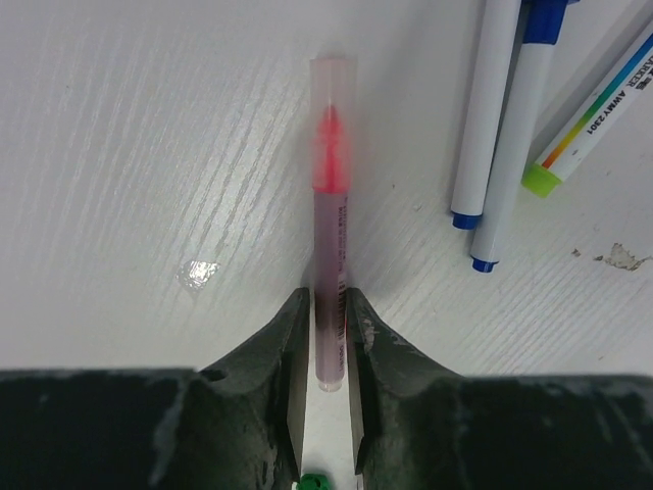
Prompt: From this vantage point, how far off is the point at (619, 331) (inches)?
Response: approximately 5.9 inches

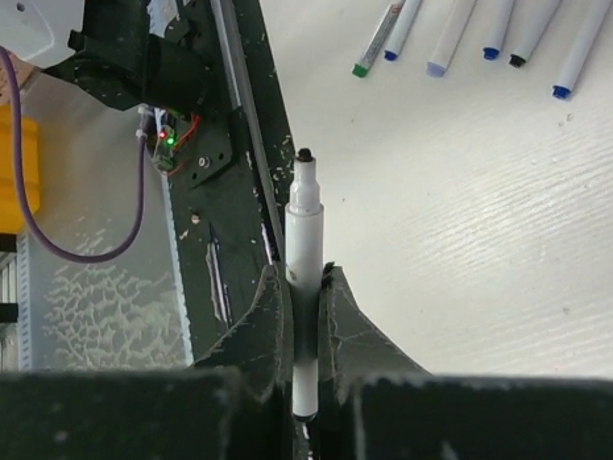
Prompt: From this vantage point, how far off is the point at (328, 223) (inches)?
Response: approximately 15.1 inches

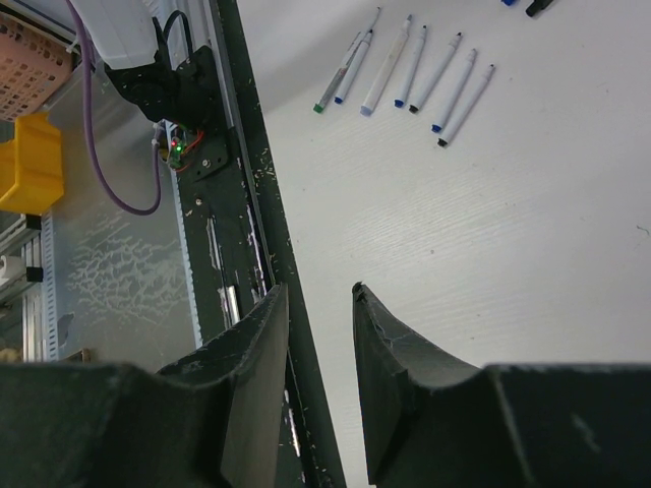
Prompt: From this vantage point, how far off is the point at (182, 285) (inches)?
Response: approximately 21.1 inches

